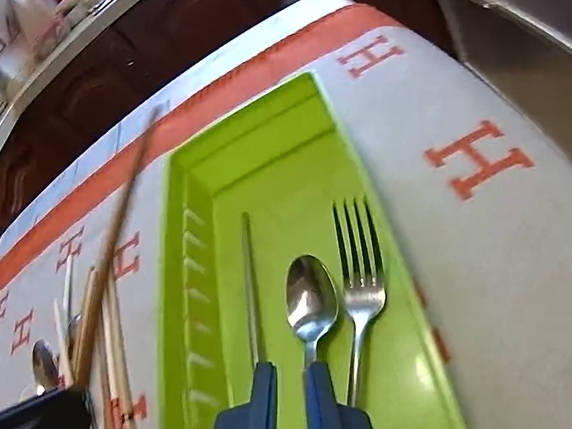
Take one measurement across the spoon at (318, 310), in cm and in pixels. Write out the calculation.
Physical span ~ 2.5 cm
Opposite edges: (286, 310), (338, 310)
Apparent span = 338 - 286 = 52 px
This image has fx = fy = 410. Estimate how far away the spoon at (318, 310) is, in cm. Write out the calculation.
Distance = focal length * physical span / apparent span = 410 * 2.5 / 52 = 19.7 cm
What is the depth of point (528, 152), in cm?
18.6
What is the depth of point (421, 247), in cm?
19.5
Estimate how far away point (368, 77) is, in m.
0.282
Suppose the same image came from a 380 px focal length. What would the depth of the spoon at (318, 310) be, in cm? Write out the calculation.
Distance = focal length * physical span / apparent span = 380 * 2.5 / 52 = 18.3 cm
